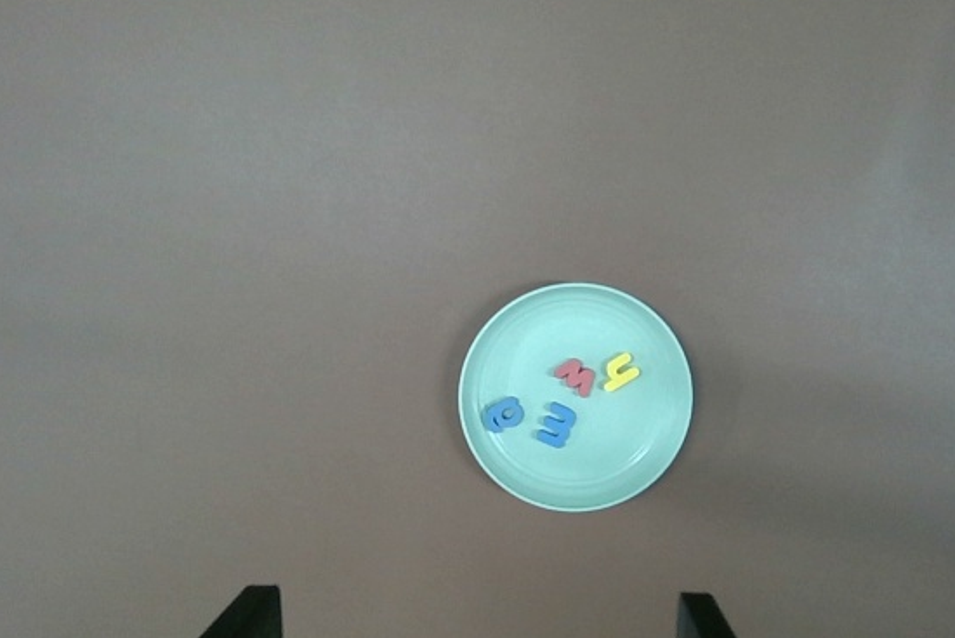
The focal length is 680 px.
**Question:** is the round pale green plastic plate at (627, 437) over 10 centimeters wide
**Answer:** yes

